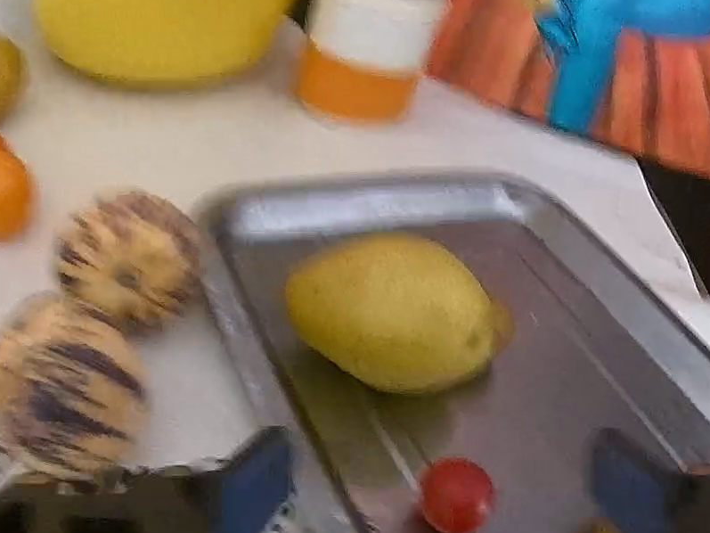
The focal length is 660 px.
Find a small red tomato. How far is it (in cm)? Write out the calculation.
Pixel: (458, 492)
Opposite edges: (420, 497), (493, 497)
Apparent size = 493 - 420 = 73 px
True size ≈ 2.2 cm
Depth = focal length × true size / apparent size = 660 × 2.2 / 73 = 19.9 cm
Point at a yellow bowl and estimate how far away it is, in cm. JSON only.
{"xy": [160, 17], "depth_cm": 31.3}
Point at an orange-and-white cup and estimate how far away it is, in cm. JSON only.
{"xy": [373, 20], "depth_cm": 36.0}
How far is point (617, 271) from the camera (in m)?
0.322
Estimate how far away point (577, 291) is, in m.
0.322
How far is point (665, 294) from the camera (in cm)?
36.0
